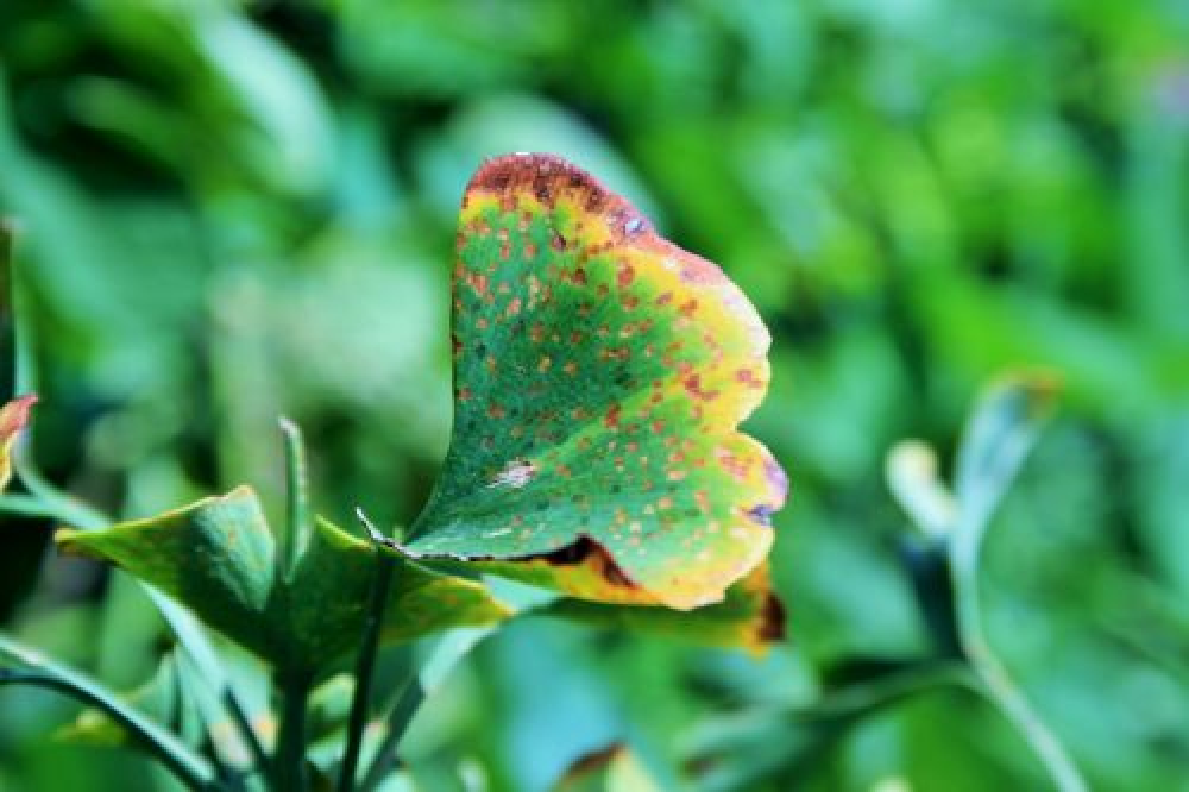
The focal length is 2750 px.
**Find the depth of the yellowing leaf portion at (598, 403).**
29.0 cm

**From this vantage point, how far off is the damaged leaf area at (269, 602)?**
30.9 cm

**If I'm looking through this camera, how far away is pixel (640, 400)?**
28.9 cm

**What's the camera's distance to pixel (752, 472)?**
28.1 cm

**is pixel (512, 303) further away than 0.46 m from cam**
no

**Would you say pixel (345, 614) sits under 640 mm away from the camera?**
yes

